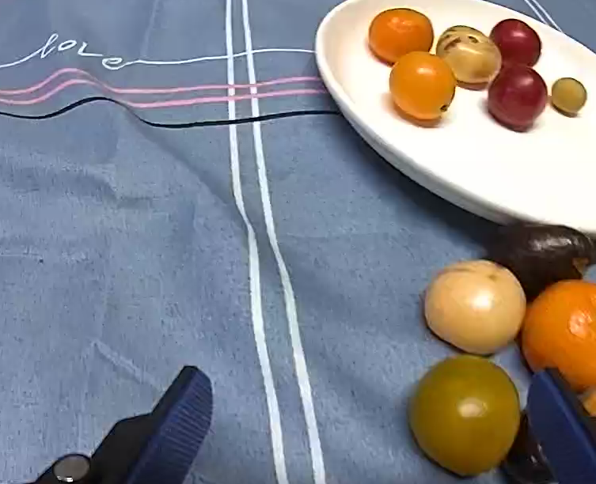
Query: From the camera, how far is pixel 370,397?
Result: Estimated at 17.0 centimetres.
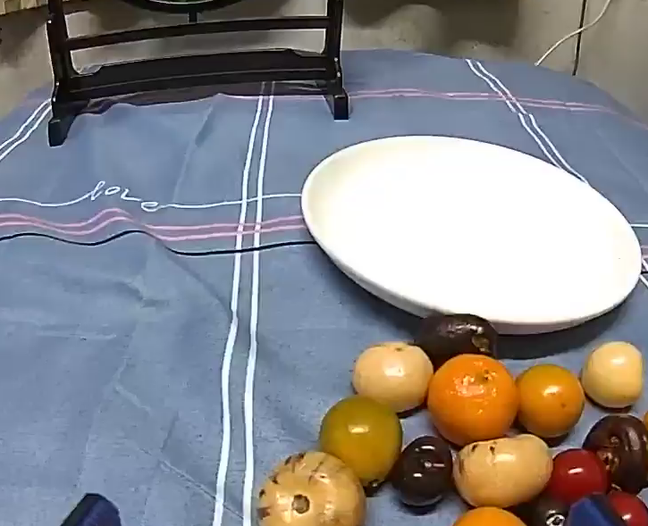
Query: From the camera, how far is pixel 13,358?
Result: Estimated at 29.7 centimetres.
